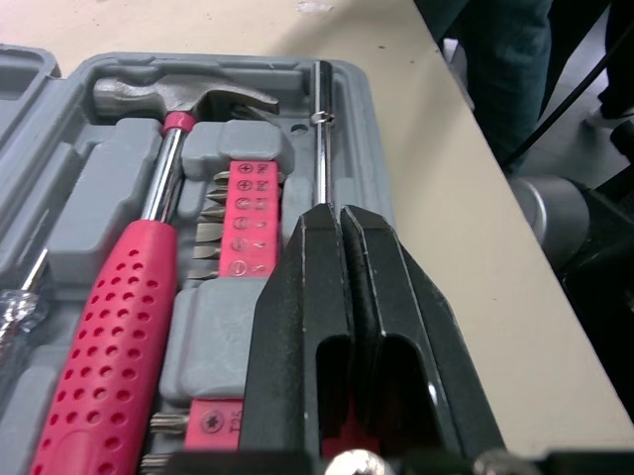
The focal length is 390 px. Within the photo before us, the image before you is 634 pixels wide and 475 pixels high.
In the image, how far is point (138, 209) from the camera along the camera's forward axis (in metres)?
0.121

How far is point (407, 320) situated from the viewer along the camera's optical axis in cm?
6.0

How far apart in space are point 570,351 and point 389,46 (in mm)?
190

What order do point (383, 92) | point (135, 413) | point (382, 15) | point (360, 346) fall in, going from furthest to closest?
point (382, 15)
point (383, 92)
point (135, 413)
point (360, 346)

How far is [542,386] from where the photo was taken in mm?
101

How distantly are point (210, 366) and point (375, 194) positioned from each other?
7.1cm

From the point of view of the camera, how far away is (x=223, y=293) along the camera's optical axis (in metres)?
0.098

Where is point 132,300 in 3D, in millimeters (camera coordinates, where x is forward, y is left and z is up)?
(96, 46, -16)

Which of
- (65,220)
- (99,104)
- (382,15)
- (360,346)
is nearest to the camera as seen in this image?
(360,346)

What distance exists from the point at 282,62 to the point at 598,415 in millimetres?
160

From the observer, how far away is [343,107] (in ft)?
0.518

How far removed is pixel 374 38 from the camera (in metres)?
0.233

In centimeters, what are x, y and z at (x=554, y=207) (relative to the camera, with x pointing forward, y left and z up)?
(26.9, -16.7, 2.1)

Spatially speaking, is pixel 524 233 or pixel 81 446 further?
pixel 524 233

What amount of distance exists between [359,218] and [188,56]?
0.123 meters

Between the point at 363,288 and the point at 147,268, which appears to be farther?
the point at 147,268

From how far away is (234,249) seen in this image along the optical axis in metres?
0.107

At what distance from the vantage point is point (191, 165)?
5.17 inches

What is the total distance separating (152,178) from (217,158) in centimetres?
2.3

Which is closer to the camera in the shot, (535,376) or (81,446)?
(81,446)

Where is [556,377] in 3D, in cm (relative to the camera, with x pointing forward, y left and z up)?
(10.3, -6.5, -3.8)

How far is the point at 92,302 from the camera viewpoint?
0.317 feet

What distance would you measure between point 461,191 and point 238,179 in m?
0.083
